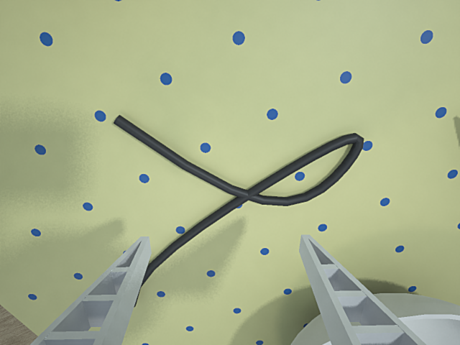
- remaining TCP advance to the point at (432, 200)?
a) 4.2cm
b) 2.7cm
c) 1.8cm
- a) 4.2cm
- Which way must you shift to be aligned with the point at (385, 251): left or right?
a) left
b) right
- b) right
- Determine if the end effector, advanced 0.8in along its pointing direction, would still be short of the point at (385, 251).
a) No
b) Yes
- b) Yes
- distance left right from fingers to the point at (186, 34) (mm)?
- left by 17mm
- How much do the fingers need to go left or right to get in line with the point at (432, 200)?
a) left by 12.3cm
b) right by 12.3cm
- b) right by 12.3cm
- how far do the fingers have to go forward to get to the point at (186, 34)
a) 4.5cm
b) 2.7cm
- a) 4.5cm
